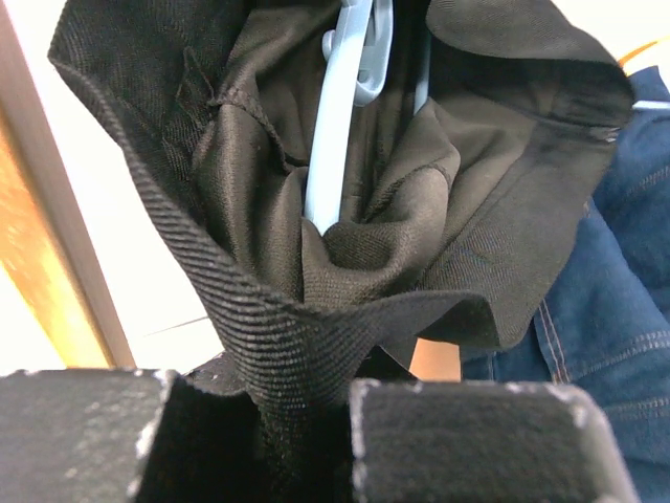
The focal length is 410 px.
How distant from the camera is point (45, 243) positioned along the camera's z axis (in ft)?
0.379

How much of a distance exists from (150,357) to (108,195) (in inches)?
10.81

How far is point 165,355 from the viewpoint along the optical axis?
1.888 ft

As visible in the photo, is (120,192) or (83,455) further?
(120,192)

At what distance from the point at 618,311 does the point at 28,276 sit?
0.333 m

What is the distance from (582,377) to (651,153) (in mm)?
225

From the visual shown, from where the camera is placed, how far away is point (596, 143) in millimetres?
219

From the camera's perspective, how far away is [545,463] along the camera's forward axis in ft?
0.097

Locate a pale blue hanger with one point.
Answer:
(337,136)

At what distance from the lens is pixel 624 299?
28.4cm

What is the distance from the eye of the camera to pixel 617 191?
1.263ft

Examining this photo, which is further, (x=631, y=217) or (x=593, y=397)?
(x=631, y=217)

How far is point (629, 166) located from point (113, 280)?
1.815 ft

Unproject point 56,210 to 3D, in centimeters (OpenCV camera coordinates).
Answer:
(-8.0, -1.3, 11.7)

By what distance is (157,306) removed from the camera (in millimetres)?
554

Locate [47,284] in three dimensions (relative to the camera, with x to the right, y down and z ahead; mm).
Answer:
(-89, 9, 126)

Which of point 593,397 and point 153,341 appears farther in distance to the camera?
point 153,341

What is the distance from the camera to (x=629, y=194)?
374mm
